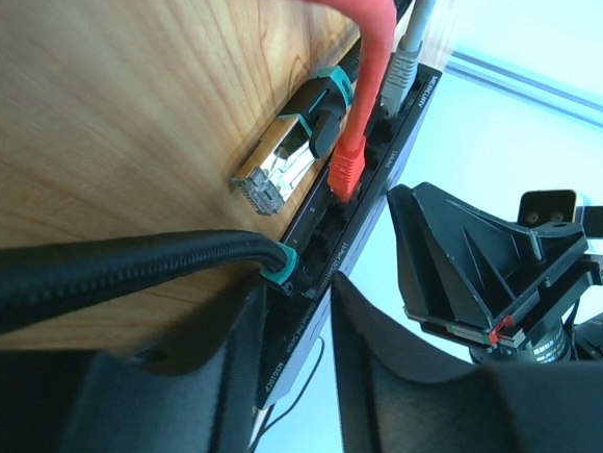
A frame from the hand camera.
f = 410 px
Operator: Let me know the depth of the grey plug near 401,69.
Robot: 14.5 cm
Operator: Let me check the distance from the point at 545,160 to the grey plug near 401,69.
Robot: 50.8 cm
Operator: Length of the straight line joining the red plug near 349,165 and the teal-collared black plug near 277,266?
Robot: 4.1 cm
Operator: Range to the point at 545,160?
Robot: 55.5 cm
